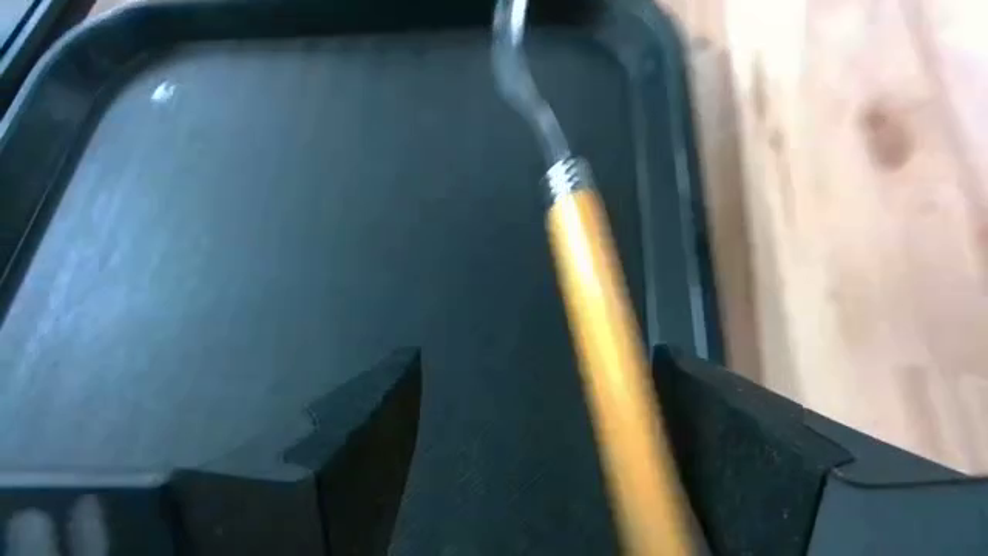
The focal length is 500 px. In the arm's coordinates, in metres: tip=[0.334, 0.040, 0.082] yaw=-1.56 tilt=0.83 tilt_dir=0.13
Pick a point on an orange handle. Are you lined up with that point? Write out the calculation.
Orange handle: at (610, 371)
Going straight down, the gripper lands at: (555, 440)
Offset right in the image ≈ 0.013 m
Offset up in the image ≈ -0.005 m, ignoring height (the point only appears above the landing spot because of the viewpoint)
Image right, in the arm's axes = (cos(yaw), sin(yaw)) = (cos(-1.56), sin(-1.56)) = (0.011, -1.000)
Image up, in the arm's axes = (-sin(yaw), cos(yaw)) = (1.000, 0.011)
Move = offset right × image right + offset up × image up = 0.013 × (0.011, -1.000) + (-0.005) × (1.000, 0.011) = (-0.005, -0.013) m
Target = tip + move = (0.334, 0.040) + (-0.005, -0.013) = (0.329, 0.027) m
Distance to move = √((-0.005)² + (-0.013)²) = 0.014 m
Lined up (within 0.02 m)? 0.014 < 0.02, so yes
